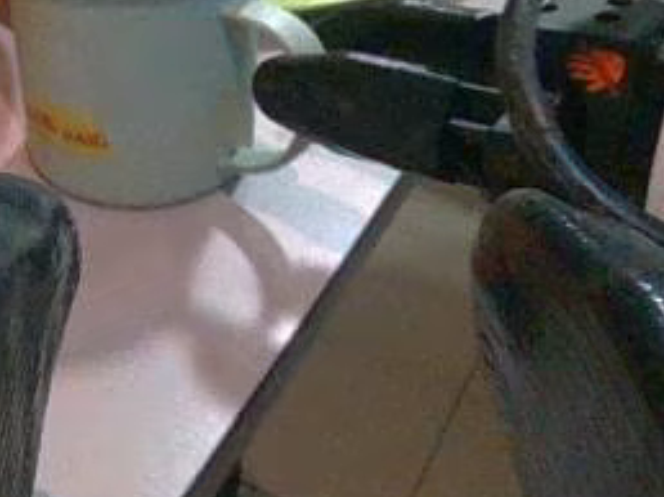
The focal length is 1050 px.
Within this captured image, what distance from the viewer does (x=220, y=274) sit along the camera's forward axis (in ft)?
0.972

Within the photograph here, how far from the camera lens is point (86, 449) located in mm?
250

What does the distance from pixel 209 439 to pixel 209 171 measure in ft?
0.297

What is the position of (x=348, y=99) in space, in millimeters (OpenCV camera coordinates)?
(4, -37, 263)

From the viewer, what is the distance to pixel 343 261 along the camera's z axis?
30.1 cm

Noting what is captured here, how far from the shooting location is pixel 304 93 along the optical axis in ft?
0.895

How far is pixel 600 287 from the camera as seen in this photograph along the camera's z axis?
8.1cm

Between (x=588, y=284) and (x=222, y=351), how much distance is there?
0.201 metres

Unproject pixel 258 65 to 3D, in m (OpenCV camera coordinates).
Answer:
(-0.020, -0.049, 0.282)

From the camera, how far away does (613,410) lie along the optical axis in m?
0.077

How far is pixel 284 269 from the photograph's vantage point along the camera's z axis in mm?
298

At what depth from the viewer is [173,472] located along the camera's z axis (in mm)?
246

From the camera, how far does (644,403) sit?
0.240 feet

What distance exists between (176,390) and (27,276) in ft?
0.621

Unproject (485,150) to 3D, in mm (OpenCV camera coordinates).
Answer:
(33, -22, 237)

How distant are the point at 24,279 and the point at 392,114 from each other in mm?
183

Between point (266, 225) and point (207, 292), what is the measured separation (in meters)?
0.031
